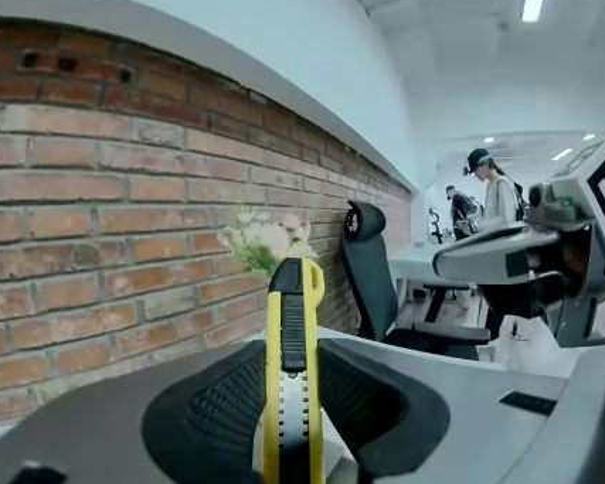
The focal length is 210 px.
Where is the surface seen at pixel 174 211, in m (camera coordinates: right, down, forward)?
(-0.256, -0.061, 0.386)

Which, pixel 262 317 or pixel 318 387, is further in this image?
pixel 262 317

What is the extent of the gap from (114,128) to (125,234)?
197mm

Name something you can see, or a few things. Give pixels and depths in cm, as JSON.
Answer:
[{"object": "knife", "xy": [293, 415], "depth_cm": 8.3}]

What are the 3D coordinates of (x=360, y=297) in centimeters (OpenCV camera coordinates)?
(21.7, 20.9, 77.7)

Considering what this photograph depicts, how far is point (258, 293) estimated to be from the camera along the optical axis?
574mm

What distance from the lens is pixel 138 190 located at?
32.4 centimetres

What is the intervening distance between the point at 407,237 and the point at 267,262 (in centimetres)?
240.7

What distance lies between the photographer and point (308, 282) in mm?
118

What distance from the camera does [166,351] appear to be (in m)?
0.36

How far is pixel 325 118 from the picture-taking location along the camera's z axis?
66.9 centimetres

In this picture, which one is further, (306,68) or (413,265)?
(413,265)

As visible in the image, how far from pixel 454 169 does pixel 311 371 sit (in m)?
4.23

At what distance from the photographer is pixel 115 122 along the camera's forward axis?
10.78 inches

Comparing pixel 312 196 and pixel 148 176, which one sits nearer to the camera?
pixel 148 176

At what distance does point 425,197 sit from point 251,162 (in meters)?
2.73

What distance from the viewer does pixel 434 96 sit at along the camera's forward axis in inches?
82.69

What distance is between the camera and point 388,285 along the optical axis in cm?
104.0
